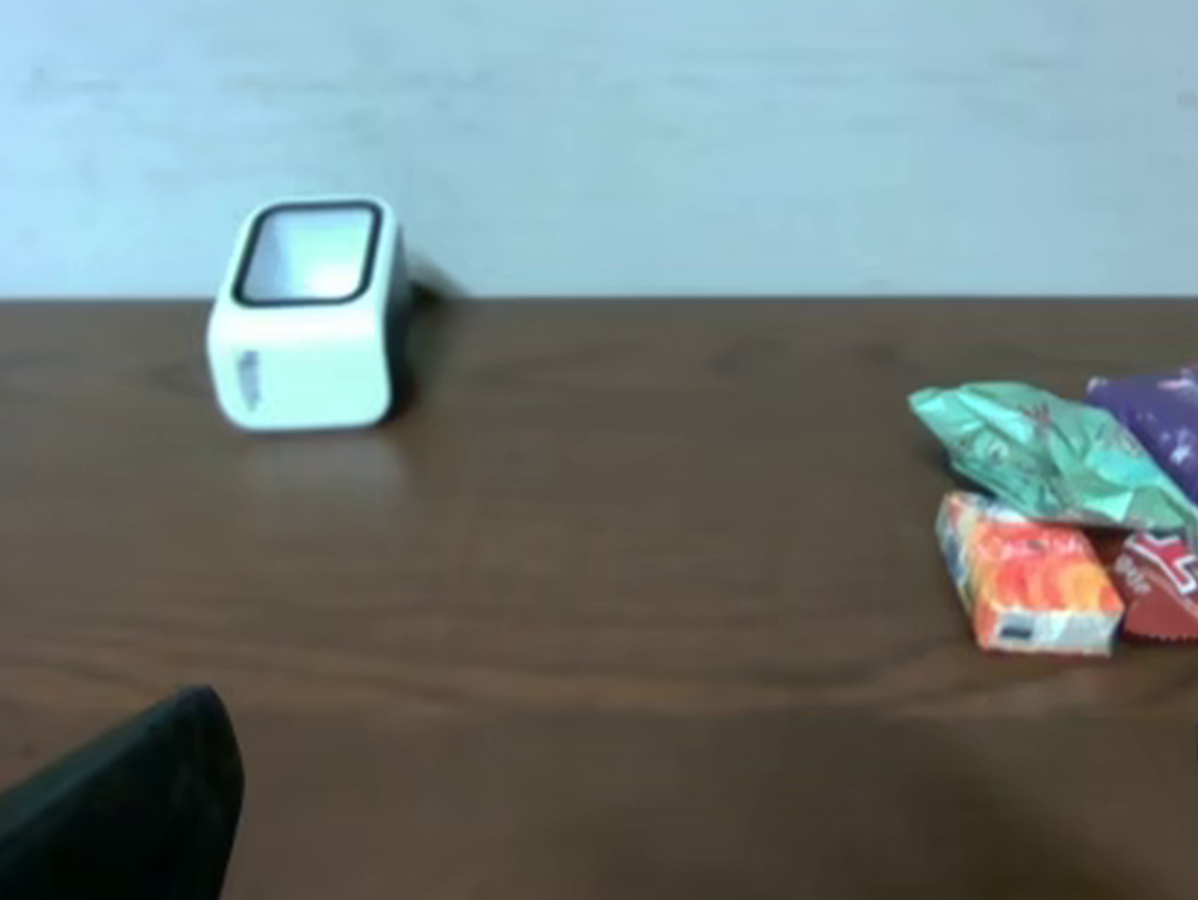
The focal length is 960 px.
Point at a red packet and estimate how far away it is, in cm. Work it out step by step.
Pixel: (1181, 612)
Edge pixels: (1181, 640), (1185, 542)
Size in the image = √((1185 − 1181)² + (640 − 542)²) = 98 px
Physical size ≈ 3.8 cm
Depth = focal length × physical size ÷ size in the image = 960 × 3.8 ÷ 98 = 37.2 cm
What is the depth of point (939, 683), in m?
0.356
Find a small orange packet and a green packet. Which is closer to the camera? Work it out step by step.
Small orange packet: pixel (1037, 588), depth ≈ 35.9 cm
Green packet: pixel (978, 420), depth ≈ 41.8 cm
Depths: 35.9 < 41.8
Closer: small orange packet
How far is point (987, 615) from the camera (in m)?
0.360
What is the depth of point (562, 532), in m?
0.434
